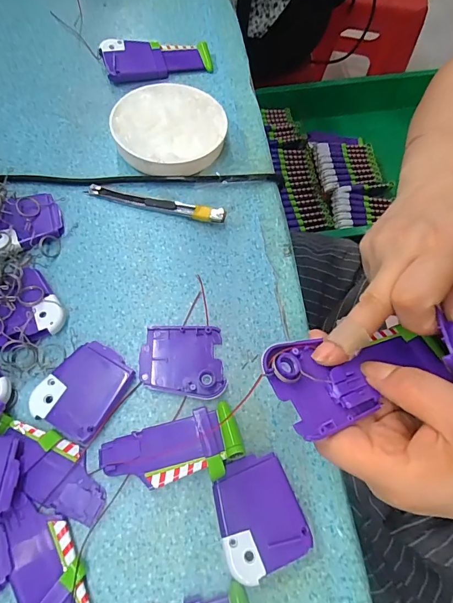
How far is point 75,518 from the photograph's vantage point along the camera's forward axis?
23.7cm

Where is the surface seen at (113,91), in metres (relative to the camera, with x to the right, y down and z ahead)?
(-0.122, -0.228, 0.394)

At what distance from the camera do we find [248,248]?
33.1 centimetres

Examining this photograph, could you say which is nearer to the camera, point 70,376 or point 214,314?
point 70,376

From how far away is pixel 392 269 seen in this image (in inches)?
8.98

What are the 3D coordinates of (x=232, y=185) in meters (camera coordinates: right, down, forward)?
(0.005, -0.108, 0.348)

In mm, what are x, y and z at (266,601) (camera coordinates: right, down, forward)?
(23, 174, 234)

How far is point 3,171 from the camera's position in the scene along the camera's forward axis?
1.101 ft

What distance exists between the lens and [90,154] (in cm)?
35.7

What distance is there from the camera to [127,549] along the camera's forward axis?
238 mm

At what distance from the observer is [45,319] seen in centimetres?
27.3

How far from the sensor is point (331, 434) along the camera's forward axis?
0.659 feet

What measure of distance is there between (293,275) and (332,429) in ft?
0.49

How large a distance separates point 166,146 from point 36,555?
317mm

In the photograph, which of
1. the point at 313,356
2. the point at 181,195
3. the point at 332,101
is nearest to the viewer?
the point at 313,356

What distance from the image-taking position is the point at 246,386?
28.4 centimetres

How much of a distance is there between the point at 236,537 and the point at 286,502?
3.6 centimetres

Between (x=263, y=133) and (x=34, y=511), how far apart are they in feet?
1.22

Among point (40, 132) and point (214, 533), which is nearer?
point (214, 533)

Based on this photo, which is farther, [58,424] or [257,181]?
[257,181]

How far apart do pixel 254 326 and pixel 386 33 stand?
1.29 meters

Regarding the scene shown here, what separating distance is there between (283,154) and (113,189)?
1.551 ft

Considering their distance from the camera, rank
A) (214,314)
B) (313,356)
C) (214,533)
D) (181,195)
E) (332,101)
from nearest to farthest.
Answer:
(313,356) → (214,533) → (214,314) → (181,195) → (332,101)
